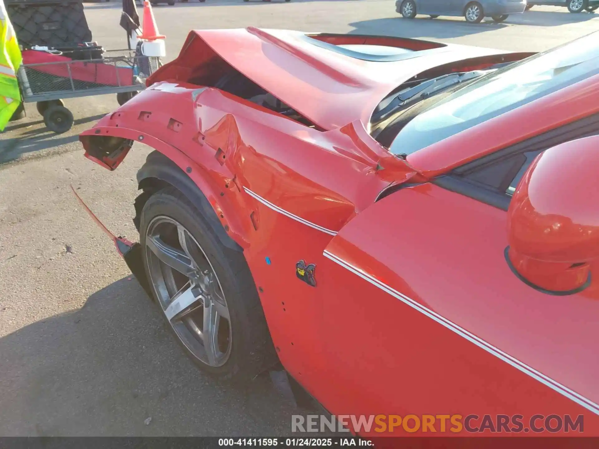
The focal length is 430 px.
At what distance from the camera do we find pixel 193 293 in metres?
2.11

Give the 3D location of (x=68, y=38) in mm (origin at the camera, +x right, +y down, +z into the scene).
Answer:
(-3464, -2795, 6512)

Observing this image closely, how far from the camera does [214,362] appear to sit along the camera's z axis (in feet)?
6.69

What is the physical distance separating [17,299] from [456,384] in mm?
2793

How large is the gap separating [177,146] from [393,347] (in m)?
1.20

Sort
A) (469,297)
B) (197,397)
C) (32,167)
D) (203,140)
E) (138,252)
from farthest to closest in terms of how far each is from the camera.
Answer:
(32,167)
(138,252)
(197,397)
(203,140)
(469,297)

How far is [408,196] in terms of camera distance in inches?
46.1

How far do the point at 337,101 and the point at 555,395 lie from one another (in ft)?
3.79

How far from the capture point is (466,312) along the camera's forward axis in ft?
3.20

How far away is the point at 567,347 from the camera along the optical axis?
0.86 metres

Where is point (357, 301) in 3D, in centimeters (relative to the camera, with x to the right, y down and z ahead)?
(16, 21, 118)

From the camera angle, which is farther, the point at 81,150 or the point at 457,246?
the point at 81,150

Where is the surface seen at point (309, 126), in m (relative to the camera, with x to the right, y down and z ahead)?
(0.04, -0.36, 1.61)

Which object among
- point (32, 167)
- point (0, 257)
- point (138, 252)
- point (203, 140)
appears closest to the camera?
point (203, 140)

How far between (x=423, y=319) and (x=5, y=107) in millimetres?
5401

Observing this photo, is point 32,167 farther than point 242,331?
Yes

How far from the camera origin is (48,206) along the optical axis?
12.6 feet

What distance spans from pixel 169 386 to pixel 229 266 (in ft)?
2.91

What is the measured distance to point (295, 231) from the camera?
1392mm

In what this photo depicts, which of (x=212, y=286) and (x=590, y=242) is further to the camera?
(x=212, y=286)

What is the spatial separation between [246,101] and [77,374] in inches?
65.9

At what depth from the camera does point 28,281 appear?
2.93 meters

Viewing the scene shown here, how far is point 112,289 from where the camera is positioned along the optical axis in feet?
9.40
